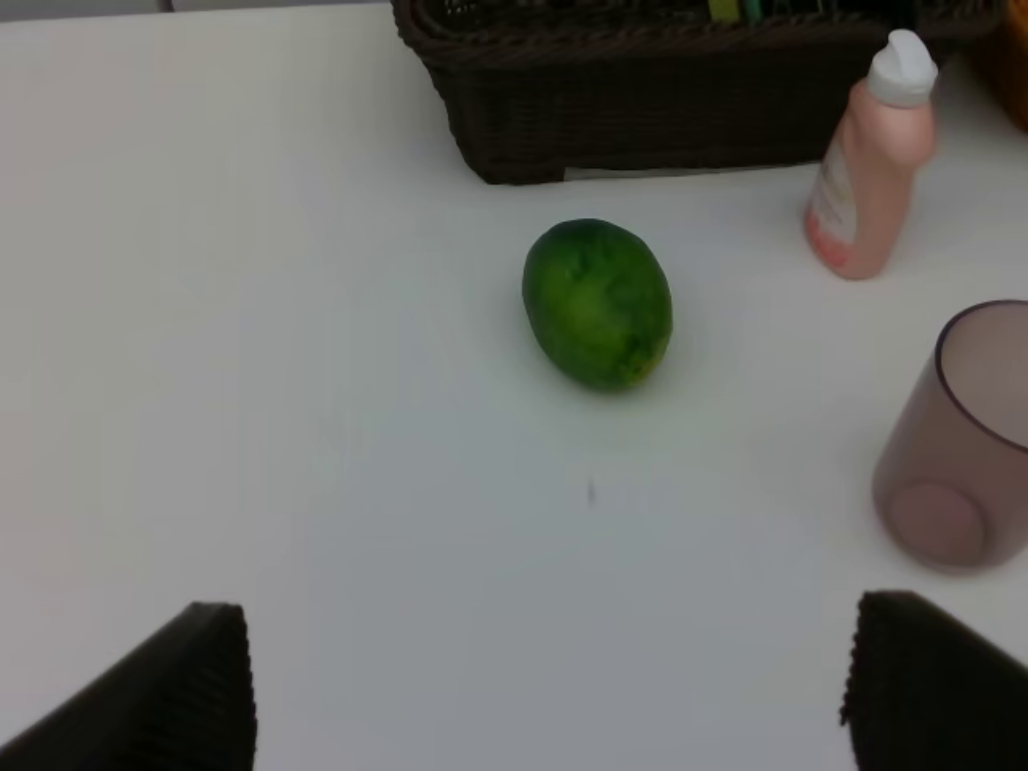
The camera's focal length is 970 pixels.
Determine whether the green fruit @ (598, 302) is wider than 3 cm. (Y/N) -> Y
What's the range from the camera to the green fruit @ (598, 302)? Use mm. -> 421 mm
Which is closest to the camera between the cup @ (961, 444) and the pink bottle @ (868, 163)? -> the cup
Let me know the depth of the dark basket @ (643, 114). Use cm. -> 49.5 cm
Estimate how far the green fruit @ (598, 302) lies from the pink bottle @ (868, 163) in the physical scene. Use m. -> 0.139 m
